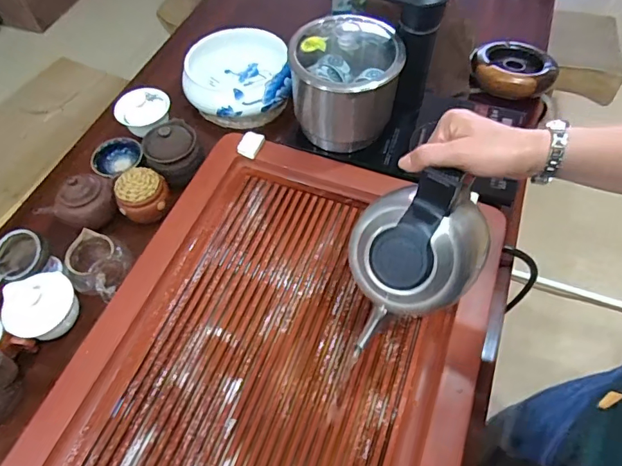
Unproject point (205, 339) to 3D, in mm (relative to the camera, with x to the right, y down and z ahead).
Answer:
(-135, 138, 584)

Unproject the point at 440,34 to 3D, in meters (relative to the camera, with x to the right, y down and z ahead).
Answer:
(0.223, -0.342, 0.781)

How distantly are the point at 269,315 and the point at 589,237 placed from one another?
49.27 inches

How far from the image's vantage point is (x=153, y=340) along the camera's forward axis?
23.15 inches

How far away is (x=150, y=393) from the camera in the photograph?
55.1 cm

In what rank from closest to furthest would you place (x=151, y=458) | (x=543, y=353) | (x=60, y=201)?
(x=151, y=458), (x=60, y=201), (x=543, y=353)

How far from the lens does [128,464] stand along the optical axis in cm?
50.9

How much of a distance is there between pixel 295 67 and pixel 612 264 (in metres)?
1.288

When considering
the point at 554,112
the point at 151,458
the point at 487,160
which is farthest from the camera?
the point at 554,112

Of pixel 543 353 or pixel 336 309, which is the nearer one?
pixel 336 309

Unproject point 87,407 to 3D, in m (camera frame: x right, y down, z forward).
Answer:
(-0.271, 0.212, 0.551)

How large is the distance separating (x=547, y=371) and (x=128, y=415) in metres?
1.181

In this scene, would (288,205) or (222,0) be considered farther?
(222,0)

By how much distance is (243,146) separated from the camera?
0.738 meters

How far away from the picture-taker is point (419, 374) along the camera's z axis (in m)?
0.558

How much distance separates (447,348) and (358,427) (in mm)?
148

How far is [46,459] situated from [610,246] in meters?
1.551

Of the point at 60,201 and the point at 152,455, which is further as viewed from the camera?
the point at 60,201

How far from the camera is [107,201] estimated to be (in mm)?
708

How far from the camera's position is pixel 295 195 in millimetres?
704

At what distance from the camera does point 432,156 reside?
41.0 cm

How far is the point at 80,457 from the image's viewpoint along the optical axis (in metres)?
0.517

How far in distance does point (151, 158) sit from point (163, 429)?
1.316 feet
